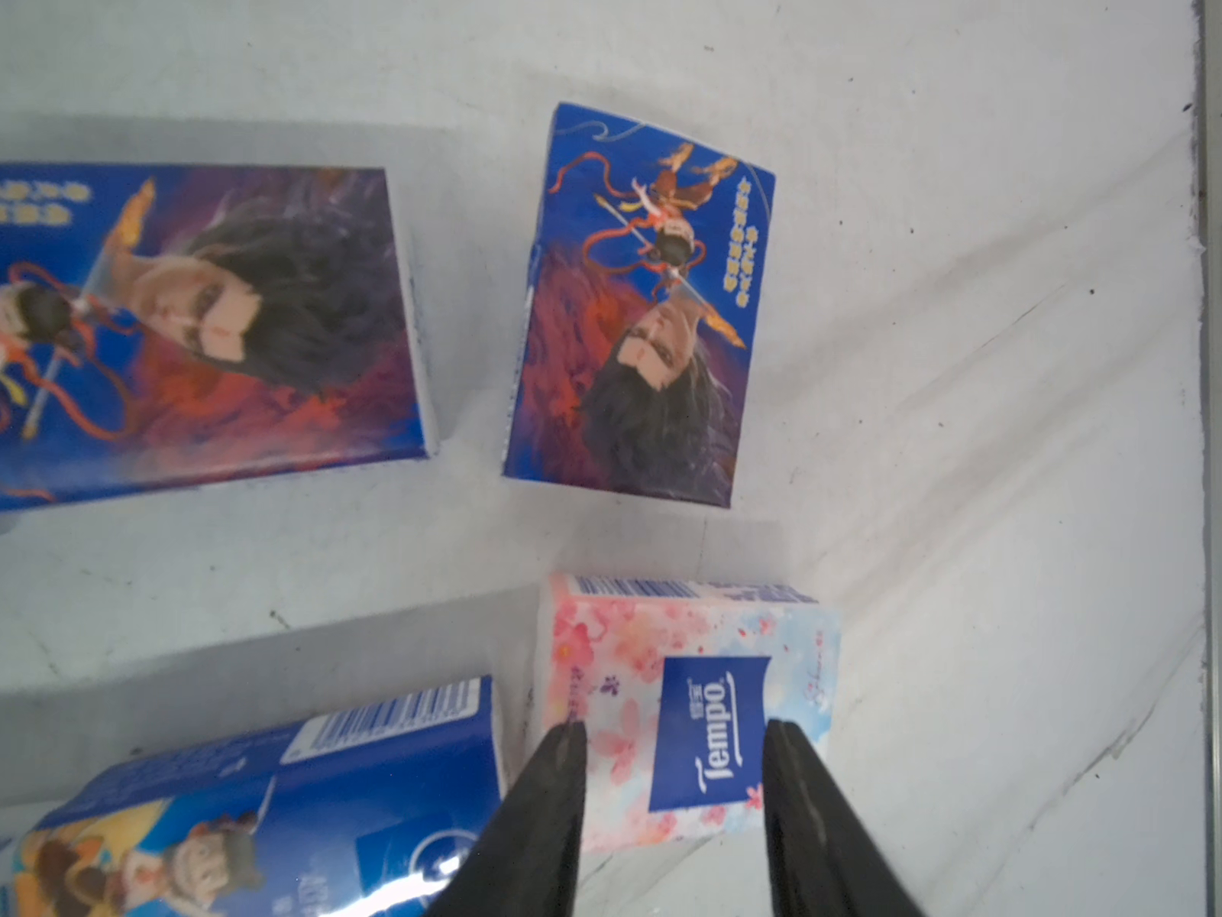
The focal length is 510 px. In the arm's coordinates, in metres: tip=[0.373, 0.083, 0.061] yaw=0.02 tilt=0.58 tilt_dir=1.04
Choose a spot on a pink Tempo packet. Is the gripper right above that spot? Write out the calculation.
Pink Tempo packet: pixel (675, 628)
Going straight down, the gripper lands at: (655, 713)
Offset right in the image ≈ 0.004 m
Offset up in the image ≈ 0.016 m
Image right, in the arm's axes = (cos(yaw), sin(yaw)) = (cos(0.02), sin(0.02)) = (1.000, 0.020)
Image up, in the arm's axes = (-sin(yaw), cos(yaw)) = (-0.020, 1.000)
Move = offset right × image right + offset up × image up = 0.004 × (1.000, 0.020) + 0.016 × (-0.020, 1.000) = (0.004, 0.016) m
New position = tip + move = (0.373, 0.083) + (0.004, 0.016) = (0.377, 0.099) m
Length of the move = √(0.004² + 0.016²) = 0.016 m
Lined up (within 0.02 m)? 0.016 < 0.02, so yes
